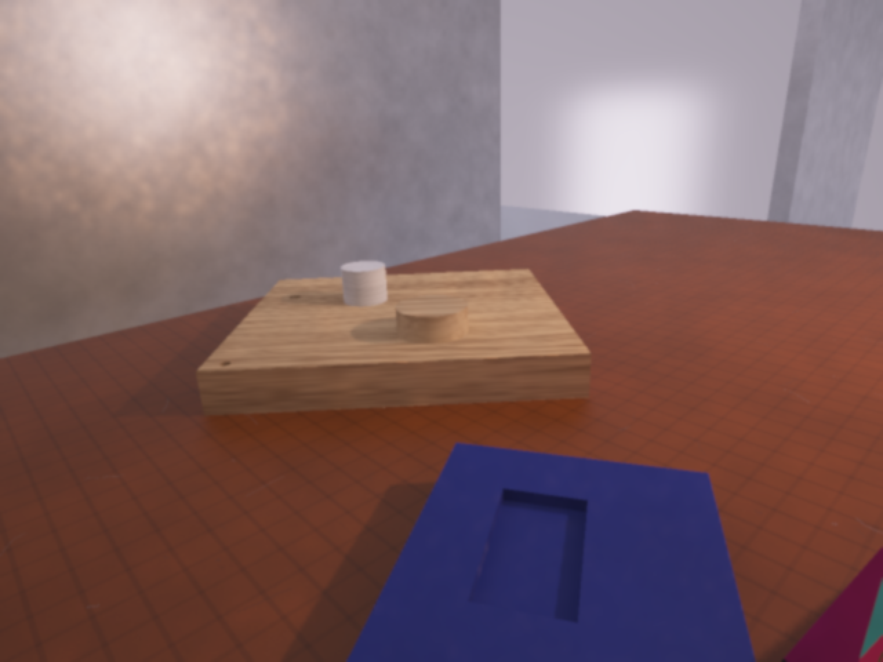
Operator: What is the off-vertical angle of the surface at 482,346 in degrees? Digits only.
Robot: 90
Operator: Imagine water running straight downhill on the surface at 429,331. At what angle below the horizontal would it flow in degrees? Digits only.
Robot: 90
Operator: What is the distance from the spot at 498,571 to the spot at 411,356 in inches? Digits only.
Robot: 6.1
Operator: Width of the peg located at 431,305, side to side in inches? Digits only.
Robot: 1.8
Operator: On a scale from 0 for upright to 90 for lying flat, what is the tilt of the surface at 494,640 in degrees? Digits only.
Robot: 90
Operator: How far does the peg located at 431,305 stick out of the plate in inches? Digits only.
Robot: 0.7
